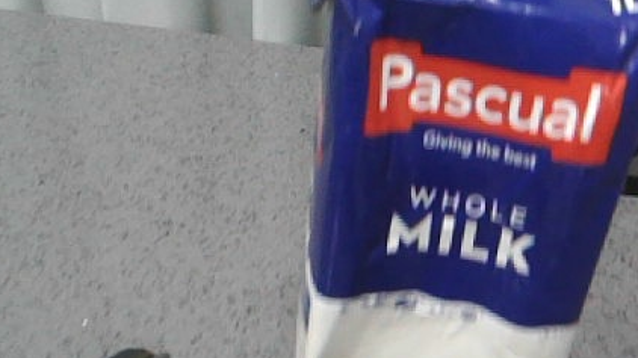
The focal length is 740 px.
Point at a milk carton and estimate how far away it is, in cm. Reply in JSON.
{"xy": [499, 35], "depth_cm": 15.0}
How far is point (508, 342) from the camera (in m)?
0.19
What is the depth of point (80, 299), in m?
0.33
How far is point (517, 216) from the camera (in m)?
0.17
